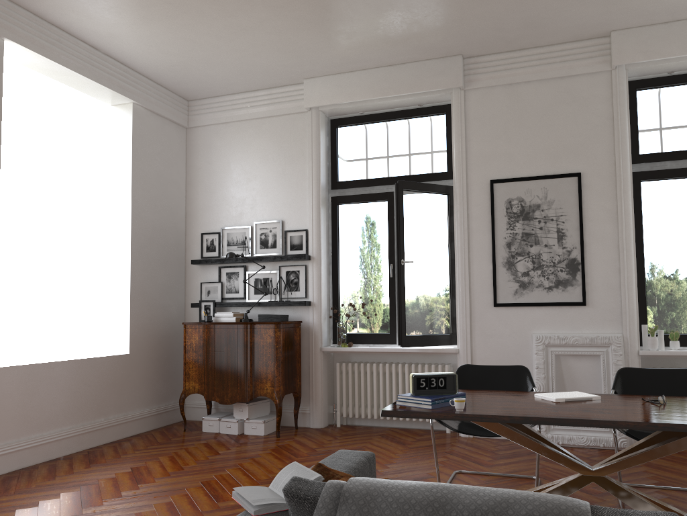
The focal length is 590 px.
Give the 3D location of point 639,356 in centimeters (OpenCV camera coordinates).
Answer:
(282, 81, 567)

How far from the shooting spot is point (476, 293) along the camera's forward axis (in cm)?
621

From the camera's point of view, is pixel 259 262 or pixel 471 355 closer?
pixel 471 355

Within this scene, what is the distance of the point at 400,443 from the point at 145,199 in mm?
3872

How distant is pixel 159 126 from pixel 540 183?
173 inches

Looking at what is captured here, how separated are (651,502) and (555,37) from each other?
4486 mm

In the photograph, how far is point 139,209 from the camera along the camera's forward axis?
6.66 metres

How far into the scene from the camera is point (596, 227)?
5860mm

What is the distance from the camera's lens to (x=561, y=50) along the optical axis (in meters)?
6.04

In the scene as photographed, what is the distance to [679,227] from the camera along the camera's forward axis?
5.86 meters

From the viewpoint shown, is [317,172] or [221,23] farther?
[317,172]

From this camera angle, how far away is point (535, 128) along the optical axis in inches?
241

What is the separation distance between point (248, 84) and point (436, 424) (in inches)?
177

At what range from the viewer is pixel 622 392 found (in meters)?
4.33

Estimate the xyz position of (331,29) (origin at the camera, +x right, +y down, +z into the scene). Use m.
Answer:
(-0.11, -2.31, 5.70)

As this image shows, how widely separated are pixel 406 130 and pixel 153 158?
296 cm

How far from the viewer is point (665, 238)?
5.90 meters

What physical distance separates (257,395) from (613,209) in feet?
13.3

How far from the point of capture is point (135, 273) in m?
6.57

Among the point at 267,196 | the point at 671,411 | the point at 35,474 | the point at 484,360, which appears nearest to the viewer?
the point at 671,411

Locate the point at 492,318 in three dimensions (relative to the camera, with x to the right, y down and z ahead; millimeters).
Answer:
(1536, 493, 6147)

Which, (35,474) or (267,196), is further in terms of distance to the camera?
(267,196)

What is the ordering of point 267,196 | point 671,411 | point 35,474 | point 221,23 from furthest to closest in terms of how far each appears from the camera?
point 267,196 > point 221,23 > point 35,474 > point 671,411
